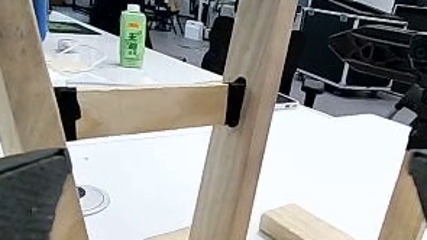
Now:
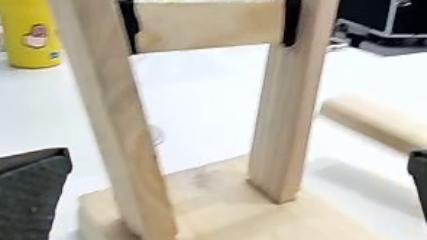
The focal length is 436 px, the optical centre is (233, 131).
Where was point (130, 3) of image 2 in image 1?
[73, 91]
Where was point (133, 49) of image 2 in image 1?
[72, 137]
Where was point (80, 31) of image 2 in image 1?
[11, 123]
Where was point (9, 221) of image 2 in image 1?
on the gripper
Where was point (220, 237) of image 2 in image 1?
out of view
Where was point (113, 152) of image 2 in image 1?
out of view
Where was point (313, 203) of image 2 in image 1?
out of view
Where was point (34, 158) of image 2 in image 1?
on the gripper
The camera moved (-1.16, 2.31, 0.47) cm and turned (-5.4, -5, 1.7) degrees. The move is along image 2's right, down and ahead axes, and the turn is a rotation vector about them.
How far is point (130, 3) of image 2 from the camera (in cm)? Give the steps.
In image 1: (73, 91)
Lens distortion: small
Corrected for the turn = (73, 91) rotated by (5.4, 5, -1.7) degrees = (112, 55)
Disparity in y = 55 - 3 = 52 px
Pixels from centre = 55 - 131 = -76 px
Depth = (focal length × move down - pixels from centre × move ahead) / disparity = (436 × 2.31 - (-76) × 0.47) / 52 = (1007.16 - (-35.72)) / 52 = 1042.88 / 52 = 20.1 cm
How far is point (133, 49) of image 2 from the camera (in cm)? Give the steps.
In image 1: (72, 137)
Lens distortion: small
Corrected for the turn = (72, 137) rotated by (5.4, 5, -1.7) degrees = (113, 100)
Disparity in y = 100 - 49 = 51 px
Pixels from centre = 100 - 131 = -31 px
Depth = (focal length × move down - pixels from centre × move ahead) / disparity = (436 × 2.31 - (-31) × 0.47) / 51 = (1007.16 - (-14.57)) / 51 = 1021.73 / 51 = 20.0 cm
